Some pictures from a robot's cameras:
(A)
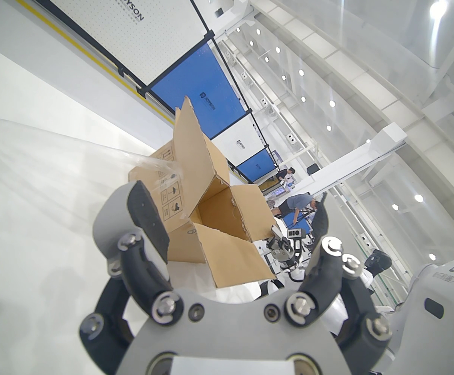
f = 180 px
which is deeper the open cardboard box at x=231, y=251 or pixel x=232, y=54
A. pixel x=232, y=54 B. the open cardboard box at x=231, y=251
A. pixel x=232, y=54
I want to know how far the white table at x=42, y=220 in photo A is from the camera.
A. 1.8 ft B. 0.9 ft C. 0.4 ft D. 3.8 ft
B. 0.9 ft
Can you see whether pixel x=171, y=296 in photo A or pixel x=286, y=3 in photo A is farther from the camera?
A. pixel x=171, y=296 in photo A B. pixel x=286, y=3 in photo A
B. pixel x=286, y=3 in photo A
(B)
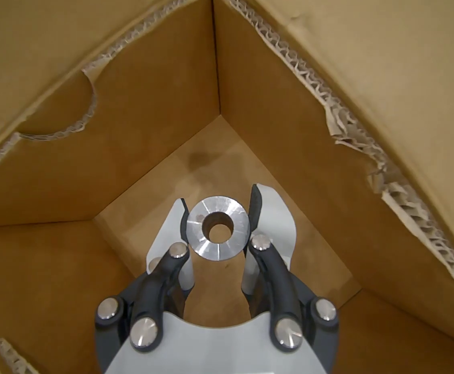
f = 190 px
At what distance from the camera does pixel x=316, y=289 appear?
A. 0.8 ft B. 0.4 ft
A. 0.8 ft
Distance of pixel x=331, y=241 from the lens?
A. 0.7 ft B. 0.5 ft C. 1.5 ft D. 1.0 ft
A. 0.7 ft
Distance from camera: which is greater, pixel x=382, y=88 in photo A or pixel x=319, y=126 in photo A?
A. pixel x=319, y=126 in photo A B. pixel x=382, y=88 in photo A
A. pixel x=319, y=126 in photo A
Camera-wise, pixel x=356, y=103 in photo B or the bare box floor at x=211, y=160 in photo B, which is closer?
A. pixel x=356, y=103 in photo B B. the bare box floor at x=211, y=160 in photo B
A. pixel x=356, y=103 in photo B
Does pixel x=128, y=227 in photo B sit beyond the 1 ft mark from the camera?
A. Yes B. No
B. No
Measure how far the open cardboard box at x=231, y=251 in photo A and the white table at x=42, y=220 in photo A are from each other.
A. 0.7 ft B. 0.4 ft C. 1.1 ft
C. 1.1 ft
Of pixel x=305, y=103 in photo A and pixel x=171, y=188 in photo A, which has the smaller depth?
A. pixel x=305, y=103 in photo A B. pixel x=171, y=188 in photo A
B. pixel x=171, y=188 in photo A
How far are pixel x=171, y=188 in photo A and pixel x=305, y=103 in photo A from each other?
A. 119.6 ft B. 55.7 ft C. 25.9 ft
C. 25.9 ft
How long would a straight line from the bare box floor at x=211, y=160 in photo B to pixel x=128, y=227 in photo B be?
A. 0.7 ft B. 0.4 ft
B. 0.4 ft
